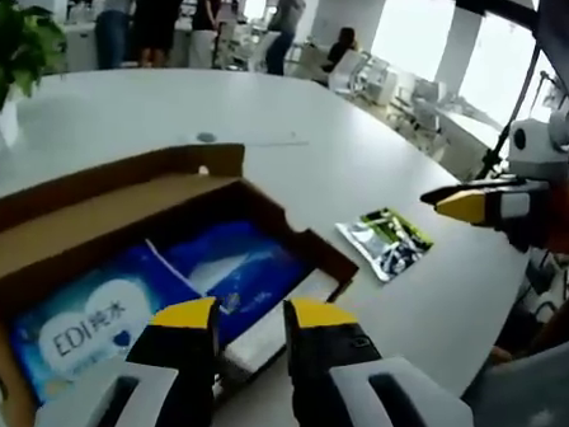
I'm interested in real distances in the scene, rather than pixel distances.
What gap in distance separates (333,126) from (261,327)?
0.66 m

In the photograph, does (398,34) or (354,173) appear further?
(398,34)

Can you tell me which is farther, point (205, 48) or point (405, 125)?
point (405, 125)

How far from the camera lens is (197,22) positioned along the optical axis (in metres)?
2.17

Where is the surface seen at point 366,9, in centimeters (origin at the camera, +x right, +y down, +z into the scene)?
(198.0, -437.6, 449.5)

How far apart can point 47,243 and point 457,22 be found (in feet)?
19.36

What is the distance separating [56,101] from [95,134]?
27.9cm

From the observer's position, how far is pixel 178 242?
231mm

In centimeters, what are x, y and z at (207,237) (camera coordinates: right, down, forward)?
(-7.2, 2.3, 24.6)

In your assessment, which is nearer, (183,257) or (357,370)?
(357,370)

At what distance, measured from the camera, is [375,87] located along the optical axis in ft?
13.91

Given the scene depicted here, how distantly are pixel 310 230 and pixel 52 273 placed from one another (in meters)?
0.23

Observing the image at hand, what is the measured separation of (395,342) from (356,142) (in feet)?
1.78

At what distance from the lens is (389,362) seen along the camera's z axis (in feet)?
0.20

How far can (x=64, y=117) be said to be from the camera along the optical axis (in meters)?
0.43

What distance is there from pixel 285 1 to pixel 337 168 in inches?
116.23

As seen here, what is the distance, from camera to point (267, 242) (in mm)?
263

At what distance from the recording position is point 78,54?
1.88m

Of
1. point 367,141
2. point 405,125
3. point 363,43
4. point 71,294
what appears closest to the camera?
point 71,294

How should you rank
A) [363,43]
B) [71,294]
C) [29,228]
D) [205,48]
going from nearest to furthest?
[71,294]
[29,228]
[205,48]
[363,43]

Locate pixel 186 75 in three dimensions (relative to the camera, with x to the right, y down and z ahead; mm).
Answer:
(-342, -484, 815)

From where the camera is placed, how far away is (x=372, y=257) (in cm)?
37.1

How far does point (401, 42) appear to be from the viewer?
4.30 meters
